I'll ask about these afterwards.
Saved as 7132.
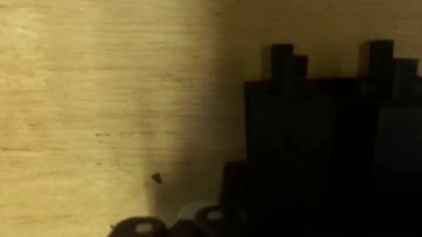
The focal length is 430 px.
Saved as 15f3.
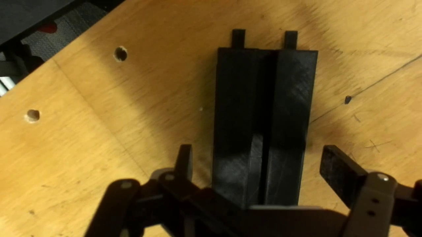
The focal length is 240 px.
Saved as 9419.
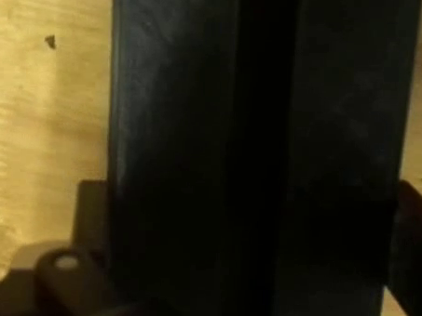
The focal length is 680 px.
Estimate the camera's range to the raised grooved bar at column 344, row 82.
Roughly 15.1 centimeters.
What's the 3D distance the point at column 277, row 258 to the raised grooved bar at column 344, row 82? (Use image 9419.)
approx 4.3 centimeters
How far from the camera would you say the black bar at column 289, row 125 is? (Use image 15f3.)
About 16.3 centimeters.
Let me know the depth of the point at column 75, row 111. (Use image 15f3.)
The point at column 75, row 111 sits about 17.8 centimeters away.
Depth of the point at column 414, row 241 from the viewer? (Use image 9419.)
15.1 centimeters from the camera.
